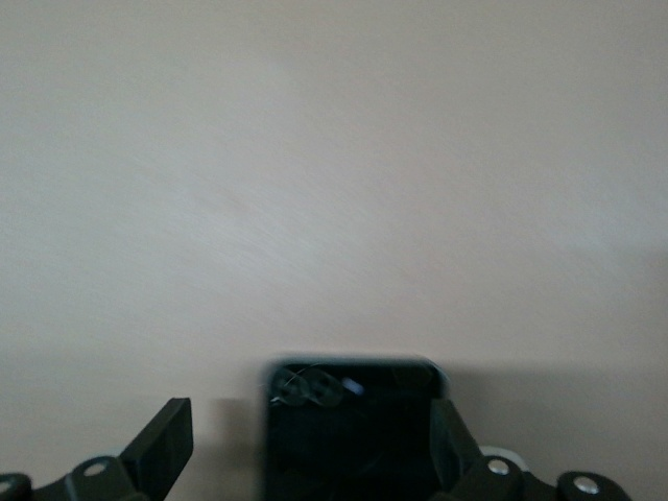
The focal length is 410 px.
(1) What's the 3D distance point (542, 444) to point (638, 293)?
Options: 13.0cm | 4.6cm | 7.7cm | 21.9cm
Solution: 7.7cm
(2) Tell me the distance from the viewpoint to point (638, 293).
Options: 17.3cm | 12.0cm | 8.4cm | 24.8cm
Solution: 17.3cm
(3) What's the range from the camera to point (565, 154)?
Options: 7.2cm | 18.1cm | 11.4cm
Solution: 18.1cm
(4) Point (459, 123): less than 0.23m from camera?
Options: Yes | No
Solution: Yes
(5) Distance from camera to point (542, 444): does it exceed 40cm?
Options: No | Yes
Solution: No
